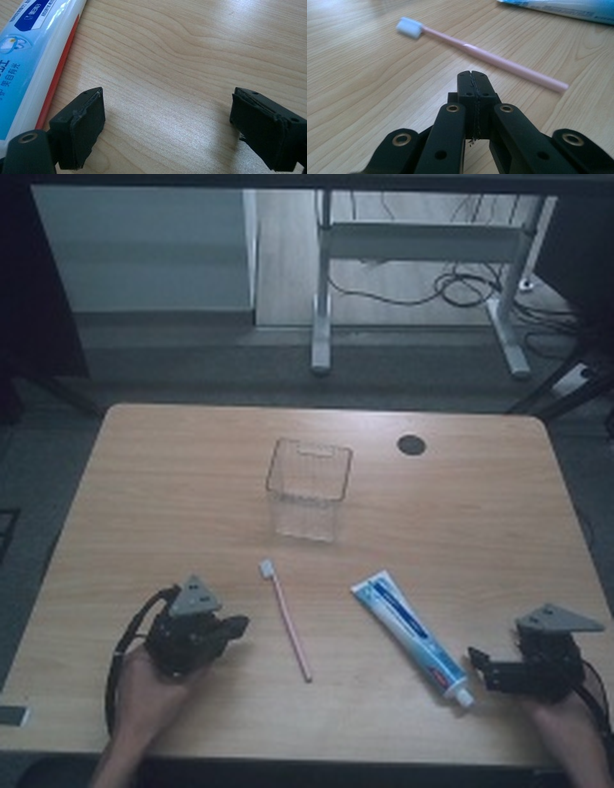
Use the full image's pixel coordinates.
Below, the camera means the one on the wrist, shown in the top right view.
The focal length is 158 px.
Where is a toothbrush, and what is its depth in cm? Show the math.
Location: (488, 57)
Endpoints: (398, 23), (565, 90)
Span in pixels = sqrt((565 - 398)^2 + (90 - 23)^2) = 180 px
True span: about 19.6 cm
Distance from the camera = focal length * true span / span in pixels = 158 * 19.6 / 180 = 17.2 cm
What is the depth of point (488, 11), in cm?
21.1
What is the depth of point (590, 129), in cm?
14.7
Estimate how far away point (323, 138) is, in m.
0.12
